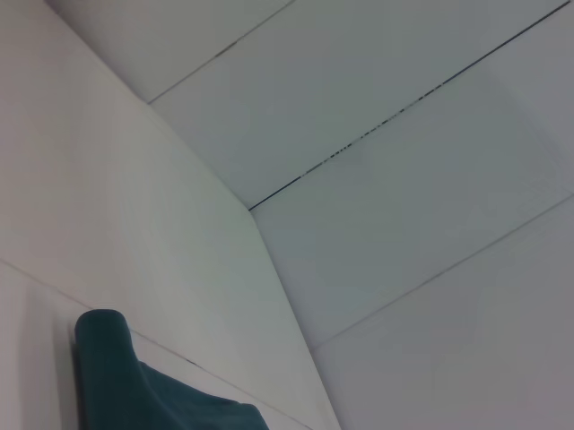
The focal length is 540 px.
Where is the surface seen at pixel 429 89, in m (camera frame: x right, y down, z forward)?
(0.322, -0.284, 1.198)

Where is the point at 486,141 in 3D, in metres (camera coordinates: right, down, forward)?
(0.412, -0.155, 1.106)

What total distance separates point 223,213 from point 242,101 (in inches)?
8.80

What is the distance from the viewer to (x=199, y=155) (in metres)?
1.129

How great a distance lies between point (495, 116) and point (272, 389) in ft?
2.402

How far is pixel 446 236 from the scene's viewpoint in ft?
3.464

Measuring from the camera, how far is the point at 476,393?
903 mm

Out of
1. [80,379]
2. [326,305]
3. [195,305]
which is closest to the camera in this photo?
[80,379]

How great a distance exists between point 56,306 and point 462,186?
2.830ft

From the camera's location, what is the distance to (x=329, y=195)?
4.000ft

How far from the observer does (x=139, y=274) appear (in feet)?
1.893

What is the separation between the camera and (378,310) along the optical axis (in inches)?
41.25

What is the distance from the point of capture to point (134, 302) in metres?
0.531

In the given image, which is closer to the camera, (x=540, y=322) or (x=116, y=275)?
(x=116, y=275)

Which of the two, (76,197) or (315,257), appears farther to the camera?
(315,257)

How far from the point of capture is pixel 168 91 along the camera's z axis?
3.307 feet

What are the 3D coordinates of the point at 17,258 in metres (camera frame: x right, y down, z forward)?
(-0.195, 0.029, 0.409)

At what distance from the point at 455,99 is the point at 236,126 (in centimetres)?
47.3

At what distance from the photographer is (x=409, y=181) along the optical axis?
3.754ft

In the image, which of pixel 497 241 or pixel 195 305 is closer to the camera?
pixel 195 305

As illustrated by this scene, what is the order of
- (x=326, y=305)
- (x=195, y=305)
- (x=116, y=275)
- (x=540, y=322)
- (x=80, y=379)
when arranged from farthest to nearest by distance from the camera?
(x=326, y=305)
(x=540, y=322)
(x=195, y=305)
(x=116, y=275)
(x=80, y=379)

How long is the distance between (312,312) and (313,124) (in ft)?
1.305

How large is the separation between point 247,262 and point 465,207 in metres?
0.435
